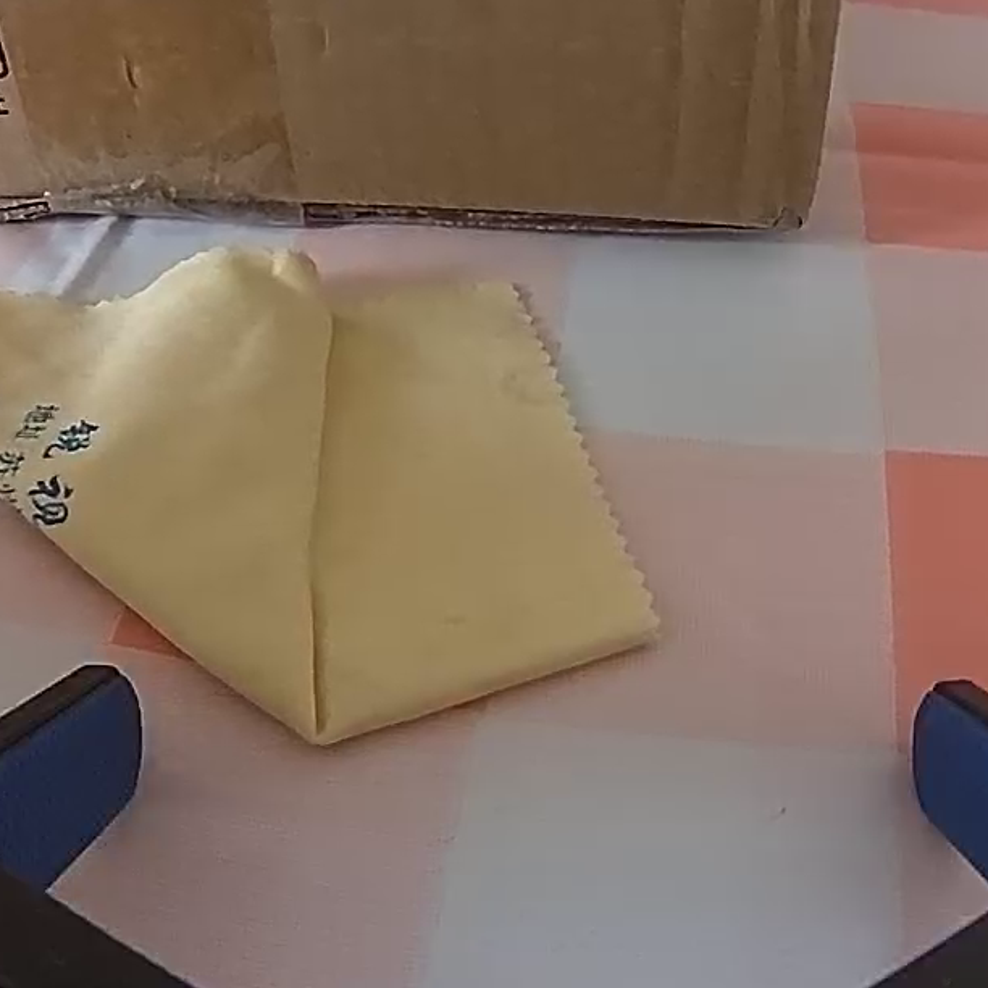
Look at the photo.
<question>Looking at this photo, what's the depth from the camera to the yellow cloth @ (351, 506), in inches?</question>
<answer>roughly 7.1 inches</answer>
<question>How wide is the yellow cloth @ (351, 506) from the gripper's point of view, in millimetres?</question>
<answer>roughly 85 millimetres</answer>
